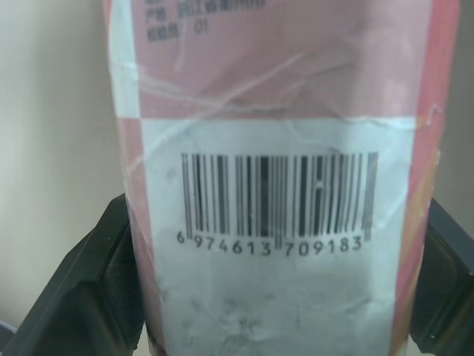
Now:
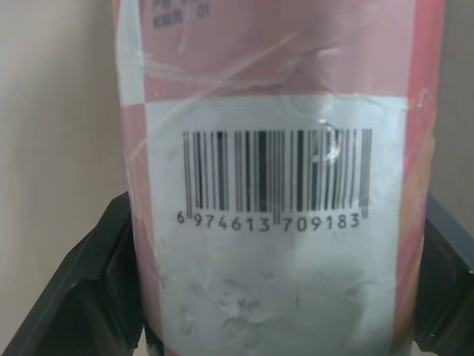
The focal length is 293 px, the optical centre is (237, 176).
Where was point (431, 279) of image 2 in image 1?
on the gripper
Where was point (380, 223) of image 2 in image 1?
moved
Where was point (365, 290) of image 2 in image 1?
moved
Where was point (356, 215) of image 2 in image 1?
moved
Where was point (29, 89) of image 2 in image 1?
[73, 51]
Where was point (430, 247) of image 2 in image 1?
on the gripper
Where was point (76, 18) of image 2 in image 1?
out of view
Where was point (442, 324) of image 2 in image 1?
on the gripper
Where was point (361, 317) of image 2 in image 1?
moved
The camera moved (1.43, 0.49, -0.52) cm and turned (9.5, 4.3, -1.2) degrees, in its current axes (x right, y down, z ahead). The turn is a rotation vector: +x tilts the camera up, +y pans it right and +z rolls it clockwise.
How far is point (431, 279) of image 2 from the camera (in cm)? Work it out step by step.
Match in image 1: it moves with the camera, so can't triangulate
Estimated depth ≈ 6.1 cm
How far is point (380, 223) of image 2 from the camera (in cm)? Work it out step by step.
Match in image 1: it moved, so can't triangulate
Estimated depth ≈ 5.2 cm
